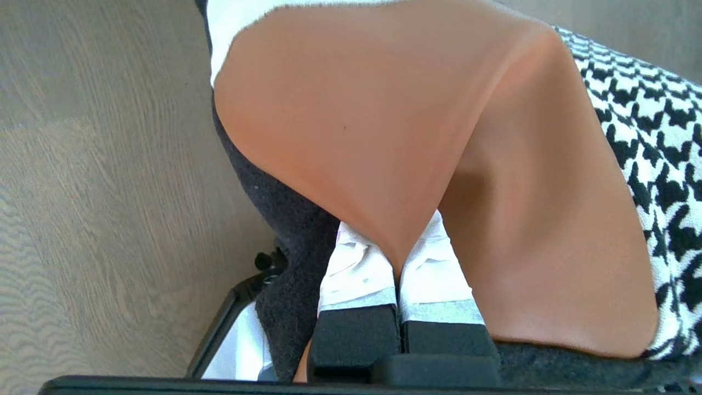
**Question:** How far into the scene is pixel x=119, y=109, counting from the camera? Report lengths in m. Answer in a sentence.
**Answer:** It's roughly 0.562 metres from the lens.

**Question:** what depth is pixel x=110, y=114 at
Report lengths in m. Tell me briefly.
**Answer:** About 0.558 metres.

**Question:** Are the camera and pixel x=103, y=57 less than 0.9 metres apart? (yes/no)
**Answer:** yes

